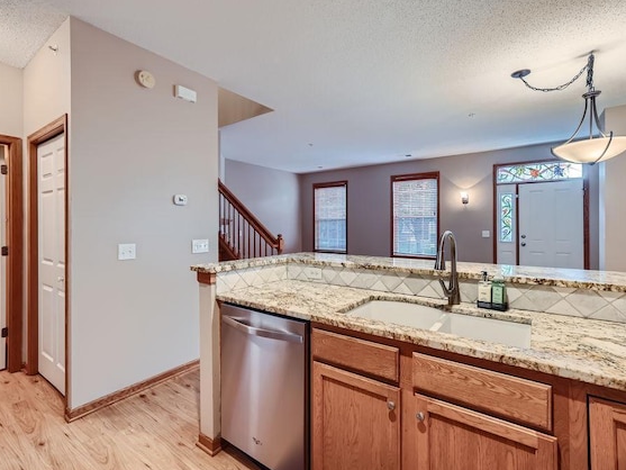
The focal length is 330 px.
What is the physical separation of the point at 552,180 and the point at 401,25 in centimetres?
470

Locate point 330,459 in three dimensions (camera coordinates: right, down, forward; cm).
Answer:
(8, 99, 147)

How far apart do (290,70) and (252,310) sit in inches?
87.8

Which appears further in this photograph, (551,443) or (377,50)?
(377,50)

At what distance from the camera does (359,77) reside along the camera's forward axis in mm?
3094

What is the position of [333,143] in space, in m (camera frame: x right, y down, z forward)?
(0.33, -1.50, 5.50)

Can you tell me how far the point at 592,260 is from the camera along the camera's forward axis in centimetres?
527

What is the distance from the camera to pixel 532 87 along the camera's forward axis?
3.25 meters

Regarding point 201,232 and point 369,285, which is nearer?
point 369,285

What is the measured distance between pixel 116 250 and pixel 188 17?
169 cm

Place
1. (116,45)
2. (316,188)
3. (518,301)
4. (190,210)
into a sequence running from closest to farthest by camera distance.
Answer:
(518,301) < (116,45) < (190,210) < (316,188)

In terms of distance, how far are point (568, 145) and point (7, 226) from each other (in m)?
4.76

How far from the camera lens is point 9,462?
1.86 m

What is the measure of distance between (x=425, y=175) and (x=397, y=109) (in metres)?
3.18

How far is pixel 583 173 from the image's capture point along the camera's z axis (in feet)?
17.4

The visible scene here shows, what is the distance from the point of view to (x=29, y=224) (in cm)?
285

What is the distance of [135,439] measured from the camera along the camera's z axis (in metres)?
2.07

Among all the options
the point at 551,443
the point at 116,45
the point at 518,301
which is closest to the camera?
the point at 551,443

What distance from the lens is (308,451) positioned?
61.5 inches

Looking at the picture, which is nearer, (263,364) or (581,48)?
(263,364)

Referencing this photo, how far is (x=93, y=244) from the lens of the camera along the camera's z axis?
233cm

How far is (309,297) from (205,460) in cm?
110

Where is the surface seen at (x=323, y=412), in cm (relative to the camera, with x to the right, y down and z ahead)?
(5, 79, 149)
